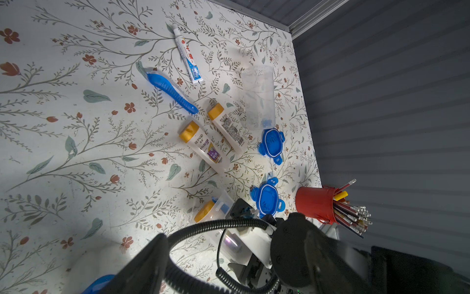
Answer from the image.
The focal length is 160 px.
For the jaws to reach the toothpaste tube @ (193, 70), they need to travel 8 cm to the left, 7 cm up and 31 cm forward.
From the hand's current position, the cream bottle @ (193, 135) is to the left.
To bring the tool in line with the round blue clip lid @ (271, 145), nudge it right.
